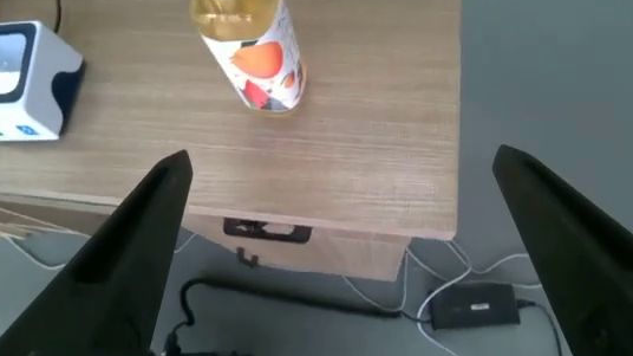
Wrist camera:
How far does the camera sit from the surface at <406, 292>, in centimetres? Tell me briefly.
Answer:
Maybe 101.6 cm.
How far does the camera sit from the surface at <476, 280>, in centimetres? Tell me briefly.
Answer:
Maybe 99.7 cm.
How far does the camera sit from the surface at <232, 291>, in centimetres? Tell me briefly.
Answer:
Maybe 107.3 cm.
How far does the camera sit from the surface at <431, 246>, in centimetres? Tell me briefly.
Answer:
Maybe 105.3 cm.
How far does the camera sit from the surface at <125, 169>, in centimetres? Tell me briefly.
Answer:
Maybe 39.8 cm.
